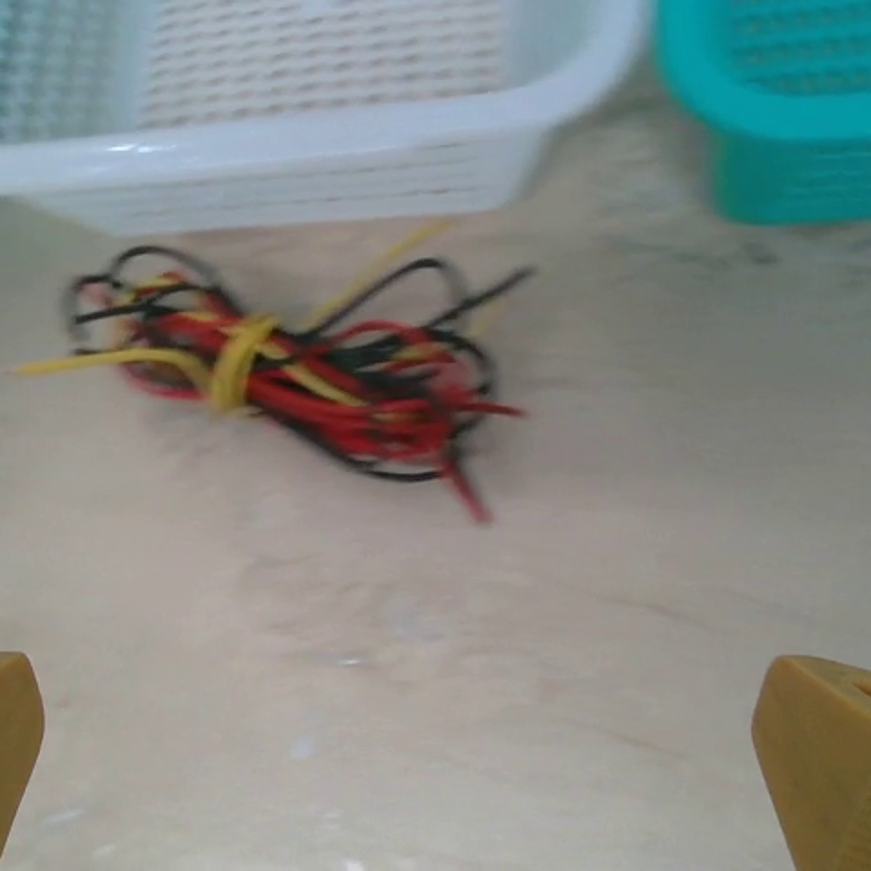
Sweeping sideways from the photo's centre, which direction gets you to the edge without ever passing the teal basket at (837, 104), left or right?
Left
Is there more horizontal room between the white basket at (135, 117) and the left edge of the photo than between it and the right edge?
No
